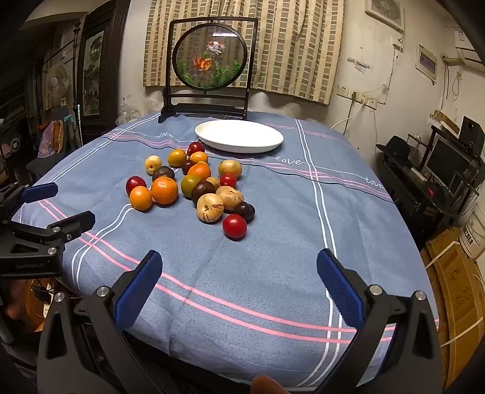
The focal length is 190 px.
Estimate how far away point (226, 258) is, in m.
0.215
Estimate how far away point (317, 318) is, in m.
0.153
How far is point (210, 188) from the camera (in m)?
0.284
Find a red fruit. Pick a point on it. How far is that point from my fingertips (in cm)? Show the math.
Where the fingertips would meet: pixel (241, 249), depth ≈ 12.9 cm
Red fruit: pixel (234, 227), depth ≈ 23.9 cm
Ahead = object depth - fingertip depth = 23.9 - 12.9 = 11.0 cm
Right of the fingertips ≈ -0.8 cm
Down from the fingertips ≈ 0.1 cm
Total distance = √(ahead² + right² + down²) = √(11.0² + (-0.8)² + 0.1²) = 11.0 cm
